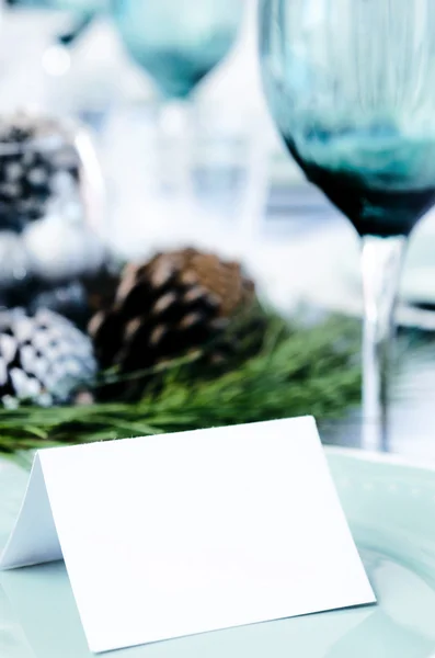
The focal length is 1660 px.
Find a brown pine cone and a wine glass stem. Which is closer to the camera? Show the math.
Brown pine cone: at (170, 310), depth ≈ 69.4 cm
Wine glass stem: at (379, 332), depth ≈ 57.4 cm
Depths: 57.4 < 69.4
Closer to the camera: wine glass stem
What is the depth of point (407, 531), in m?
0.45
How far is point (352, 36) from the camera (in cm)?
52.9
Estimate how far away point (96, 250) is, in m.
0.78
